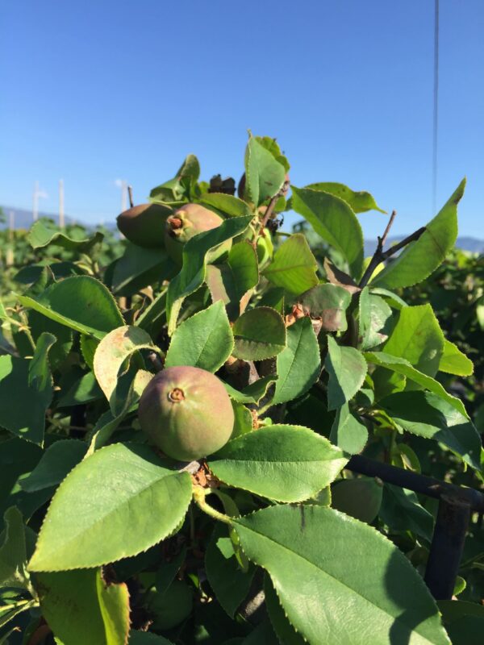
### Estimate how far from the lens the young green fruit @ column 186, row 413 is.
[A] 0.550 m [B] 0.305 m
[B] 0.305 m

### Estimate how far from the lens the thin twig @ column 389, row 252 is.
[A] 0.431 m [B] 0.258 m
[A] 0.431 m

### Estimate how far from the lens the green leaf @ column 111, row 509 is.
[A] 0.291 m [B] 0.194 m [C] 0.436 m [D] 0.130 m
[A] 0.291 m

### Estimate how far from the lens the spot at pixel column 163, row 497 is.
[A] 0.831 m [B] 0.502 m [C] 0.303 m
[C] 0.303 m

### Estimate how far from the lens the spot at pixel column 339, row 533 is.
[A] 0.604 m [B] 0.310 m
[B] 0.310 m

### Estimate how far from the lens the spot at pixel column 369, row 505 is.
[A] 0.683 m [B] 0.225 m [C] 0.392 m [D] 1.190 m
[C] 0.392 m

